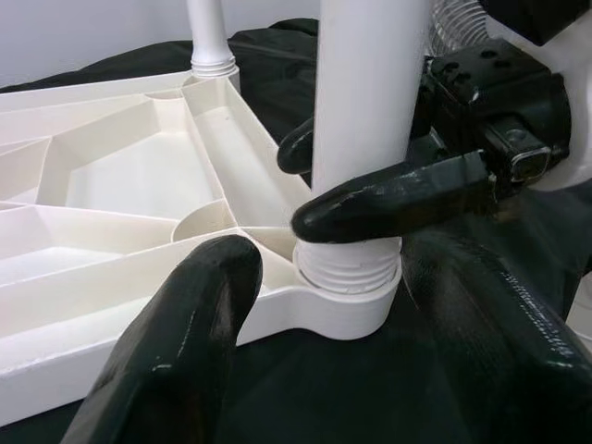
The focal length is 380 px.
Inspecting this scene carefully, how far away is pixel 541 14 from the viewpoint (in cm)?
9.5
